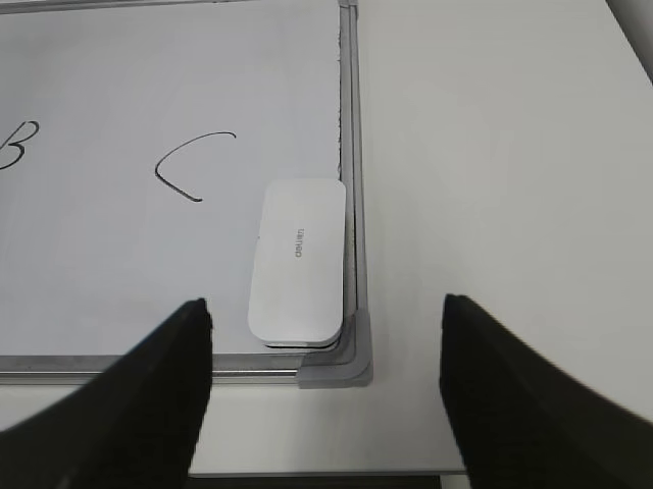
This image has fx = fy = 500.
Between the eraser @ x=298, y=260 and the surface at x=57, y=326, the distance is 17.6 cm.
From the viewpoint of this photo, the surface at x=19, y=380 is 33.2 cm away.
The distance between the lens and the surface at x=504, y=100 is 47.0 cm.
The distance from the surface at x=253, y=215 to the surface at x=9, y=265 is 19.0 cm.
